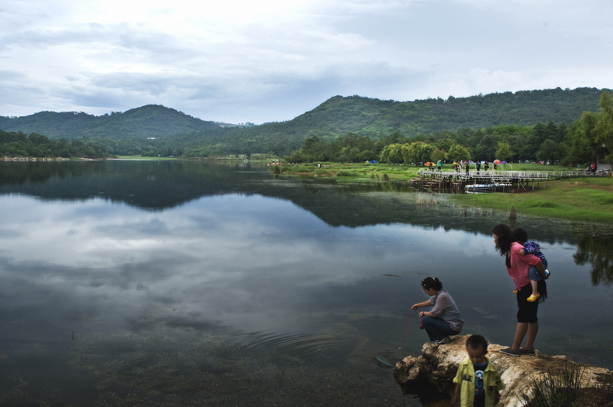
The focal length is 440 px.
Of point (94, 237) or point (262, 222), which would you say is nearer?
point (94, 237)

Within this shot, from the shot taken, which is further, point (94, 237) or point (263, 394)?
point (94, 237)

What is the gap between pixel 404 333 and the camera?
9.40 m

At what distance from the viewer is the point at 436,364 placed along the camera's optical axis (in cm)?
708

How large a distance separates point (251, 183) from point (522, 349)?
169 ft

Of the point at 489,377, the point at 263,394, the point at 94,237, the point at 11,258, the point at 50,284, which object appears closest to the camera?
the point at 489,377

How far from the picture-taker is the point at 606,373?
576 cm

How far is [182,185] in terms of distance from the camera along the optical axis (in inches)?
2105

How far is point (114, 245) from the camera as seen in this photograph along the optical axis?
1822 centimetres

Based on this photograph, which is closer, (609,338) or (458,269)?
(609,338)

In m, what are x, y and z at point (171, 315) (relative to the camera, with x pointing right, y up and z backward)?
(-3.23, -2.67, -10.49)

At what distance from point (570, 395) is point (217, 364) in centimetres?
568

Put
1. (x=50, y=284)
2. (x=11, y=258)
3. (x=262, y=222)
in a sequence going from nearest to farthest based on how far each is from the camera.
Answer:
1. (x=50, y=284)
2. (x=11, y=258)
3. (x=262, y=222)

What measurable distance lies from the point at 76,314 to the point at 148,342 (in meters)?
2.71

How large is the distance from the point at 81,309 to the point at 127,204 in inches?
876

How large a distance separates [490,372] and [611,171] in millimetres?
52819

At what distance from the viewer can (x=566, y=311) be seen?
10.9m

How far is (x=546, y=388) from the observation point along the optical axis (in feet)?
17.3

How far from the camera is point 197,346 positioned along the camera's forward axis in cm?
885

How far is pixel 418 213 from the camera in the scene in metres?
28.4

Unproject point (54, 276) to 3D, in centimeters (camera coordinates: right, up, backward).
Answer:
(-790, -228, -1372)

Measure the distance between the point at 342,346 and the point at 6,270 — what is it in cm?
1168

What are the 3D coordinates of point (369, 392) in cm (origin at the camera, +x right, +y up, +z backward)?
(104, -311, -720)
